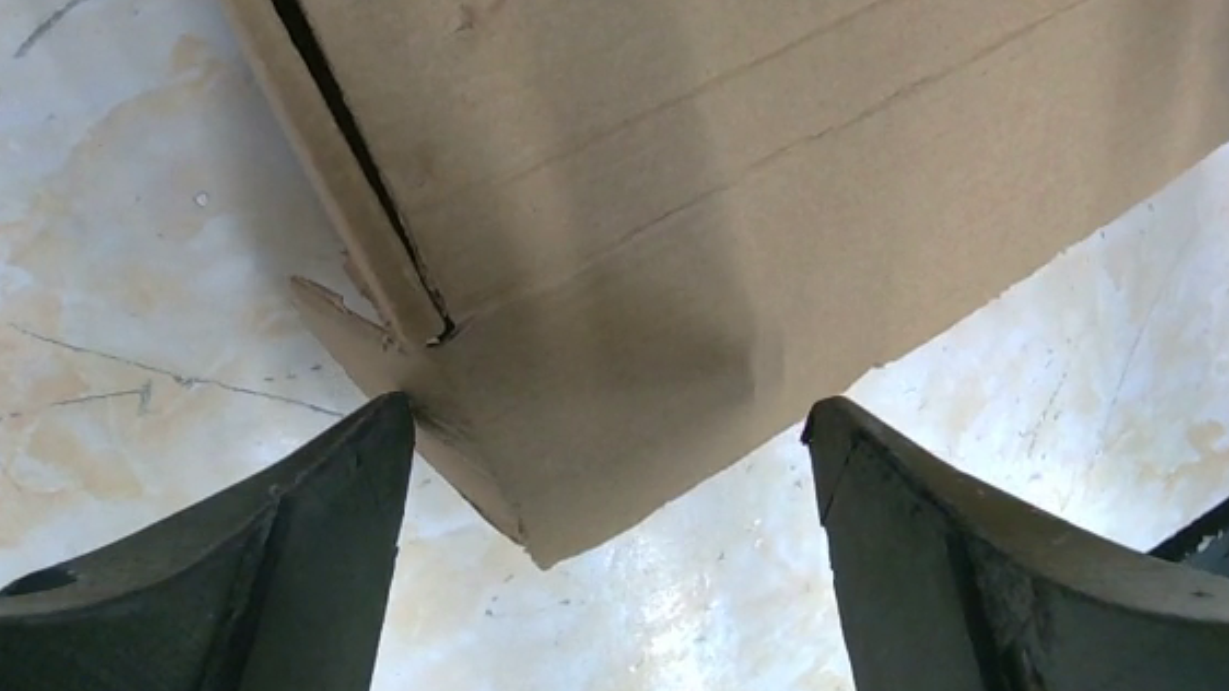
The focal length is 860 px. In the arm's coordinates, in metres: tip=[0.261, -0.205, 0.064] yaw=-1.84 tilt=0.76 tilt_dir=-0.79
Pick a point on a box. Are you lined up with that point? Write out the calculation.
Box: pixel (685, 95)
Where the gripper would land if lowered vertically: (622, 419)
Error right in the picture ~ 0.005 m
Error up in the picture ~ 0.054 m
Picture right, in the arm's axes = (cos(yaw), sin(yaw)) = (cos(-1.84), sin(-1.84)) = (-0.266, -0.964)
Picture up, in the arm's axes = (-sin(yaw), cos(yaw)) = (0.964, -0.266)
Move = error right * picture right + error up * picture up = 0.005 * (-0.266, -0.964) + 0.054 * (0.964, -0.266) = (0.051, -0.019) m
Target = tip + move = (0.261, -0.205) + (0.051, -0.019) = (0.312, -0.224) m
Length of the move = sqrt(0.051**2 + (-0.019)**2) = 0.054 m
Lined up (within 0.02 m)? 0.054 >= 0.02, so no
